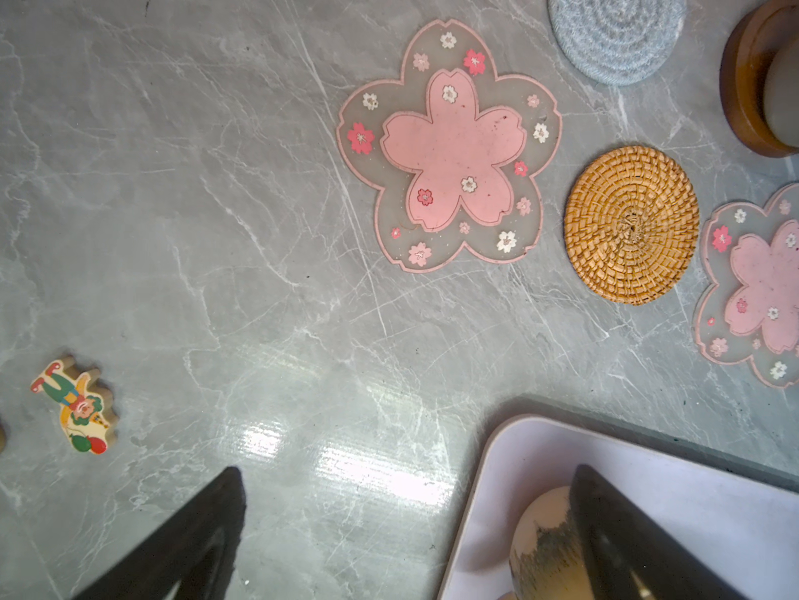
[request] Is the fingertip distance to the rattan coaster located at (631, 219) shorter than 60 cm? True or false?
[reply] True
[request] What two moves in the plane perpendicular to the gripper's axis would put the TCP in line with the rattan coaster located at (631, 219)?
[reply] Right: 16.3 cm, up: 2.3 cm
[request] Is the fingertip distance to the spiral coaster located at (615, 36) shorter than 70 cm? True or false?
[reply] True
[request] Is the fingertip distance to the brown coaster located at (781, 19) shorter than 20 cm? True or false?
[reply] False
